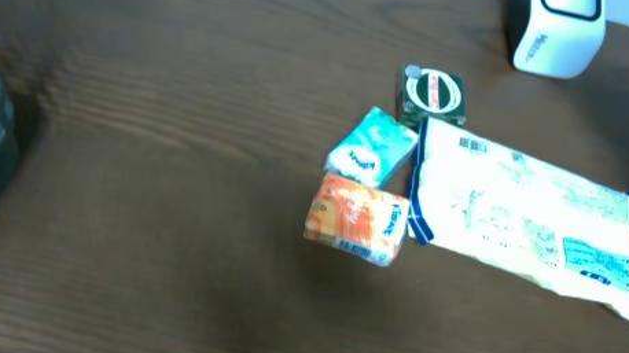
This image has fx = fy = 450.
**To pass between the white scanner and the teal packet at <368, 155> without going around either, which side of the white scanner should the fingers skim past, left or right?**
left

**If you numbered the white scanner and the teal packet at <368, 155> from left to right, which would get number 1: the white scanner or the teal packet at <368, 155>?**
the teal packet

